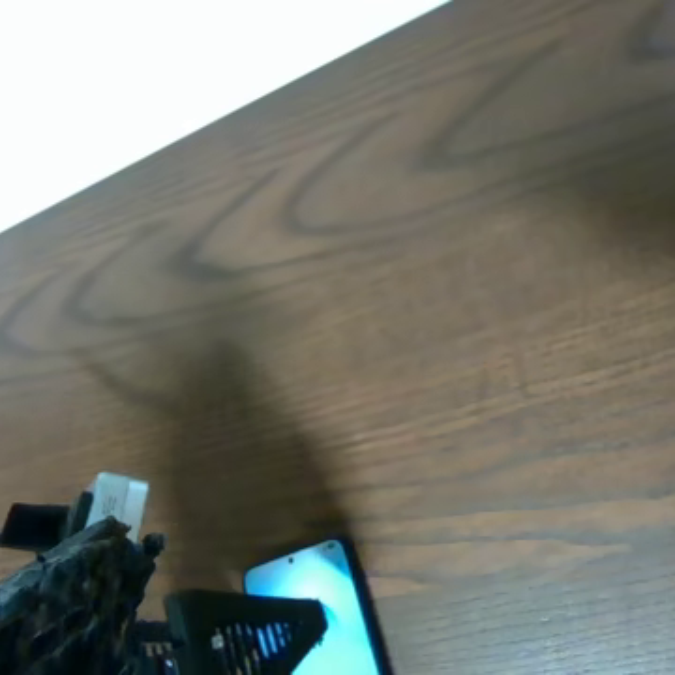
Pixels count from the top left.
Query: Tell me the sideways distance I'd have to cover to line up with the phone. Roughly is fine. Spell it out.
Result: fifty-eight millimetres to the left
Query: how far is the phone in front of gripper along the direction its pointing
Roughly is fine. Spell it out.
Result: one hundred eighty-three millimetres
Query: Up or down in the image to point at the phone?
Result: down
